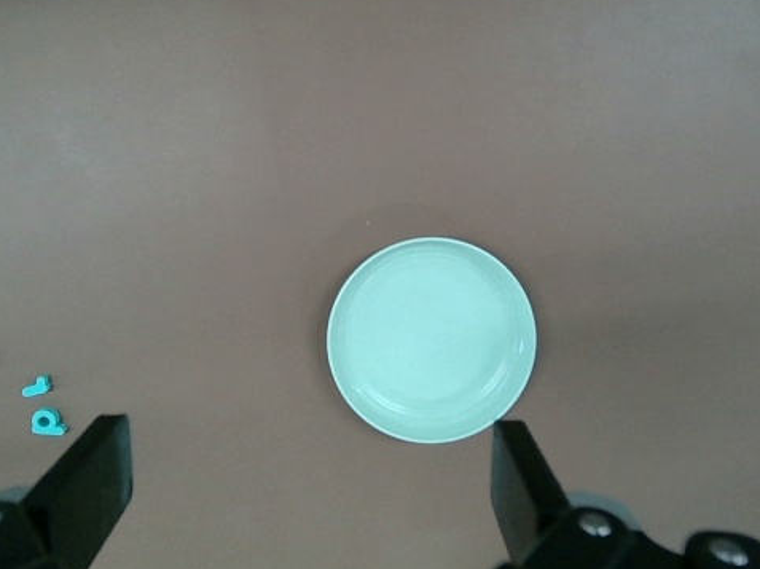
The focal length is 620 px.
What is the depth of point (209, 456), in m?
0.613
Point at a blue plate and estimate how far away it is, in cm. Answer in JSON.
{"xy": [434, 333], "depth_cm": 60.0}
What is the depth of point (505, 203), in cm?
59.7
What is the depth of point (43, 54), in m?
0.587
